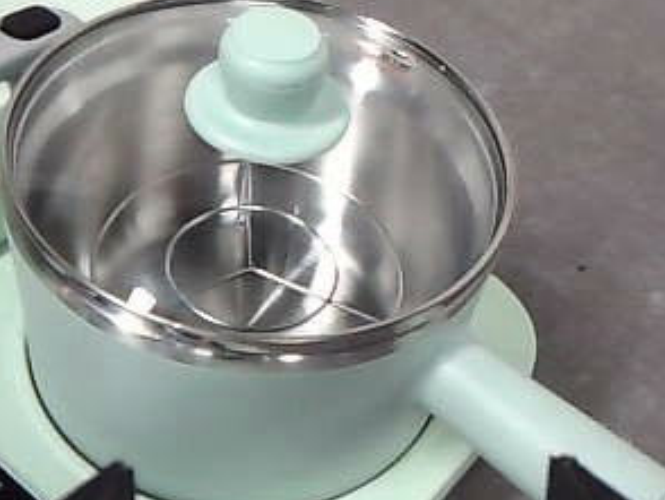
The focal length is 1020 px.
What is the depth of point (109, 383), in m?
0.292
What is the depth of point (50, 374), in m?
0.324
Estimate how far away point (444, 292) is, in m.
0.292
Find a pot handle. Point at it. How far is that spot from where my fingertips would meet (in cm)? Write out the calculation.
Where the fingertips would meet: at (347, 495), depth ≈ 12.3 cm
Pot handle: at (519, 424), depth ≈ 29.6 cm
Forward = object depth - fingertip depth = 29.6 - 12.3 = 17.3 cm
Right of the fingertips ≈ 5.1 cm
Down from the fingertips ≈ 2.1 cm
Total distance = √(forward² + right² + down²) = √(17.3² + 5.1² + 2.1²) = 18.2 cm
